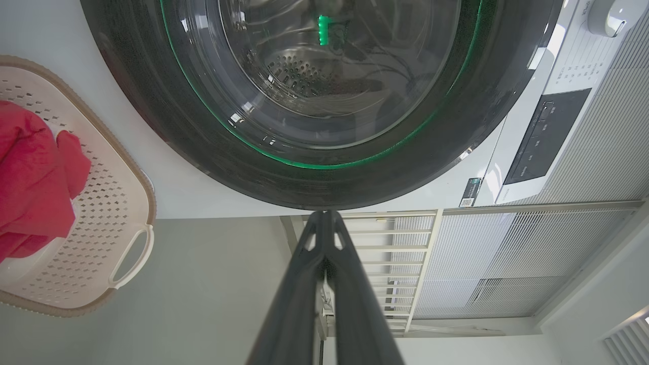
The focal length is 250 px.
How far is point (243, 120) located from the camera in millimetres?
353

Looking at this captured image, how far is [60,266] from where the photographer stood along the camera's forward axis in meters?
0.341

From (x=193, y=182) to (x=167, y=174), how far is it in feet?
0.150

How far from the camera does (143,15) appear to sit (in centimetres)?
25.0

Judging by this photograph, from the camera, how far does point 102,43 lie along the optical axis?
0.868 ft

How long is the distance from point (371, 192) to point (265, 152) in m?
0.167

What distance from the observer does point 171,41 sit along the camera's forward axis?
10.79 inches

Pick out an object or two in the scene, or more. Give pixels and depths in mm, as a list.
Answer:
- steel drum (304,76): 352 mm

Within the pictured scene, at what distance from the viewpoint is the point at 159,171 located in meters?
0.423

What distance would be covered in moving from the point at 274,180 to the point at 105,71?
26.9 centimetres

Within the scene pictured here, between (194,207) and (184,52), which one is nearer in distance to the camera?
(184,52)

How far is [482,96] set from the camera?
28.8cm

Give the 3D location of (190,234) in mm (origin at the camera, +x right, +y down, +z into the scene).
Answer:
(-408, 182, 750)

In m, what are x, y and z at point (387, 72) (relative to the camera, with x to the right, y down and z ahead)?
(0.086, -0.140, 0.335)

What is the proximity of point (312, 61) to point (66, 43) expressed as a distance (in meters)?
0.318

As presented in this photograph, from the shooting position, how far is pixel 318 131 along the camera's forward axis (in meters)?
0.376

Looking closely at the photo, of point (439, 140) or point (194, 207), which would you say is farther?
point (194, 207)

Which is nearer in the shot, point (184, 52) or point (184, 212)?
point (184, 52)
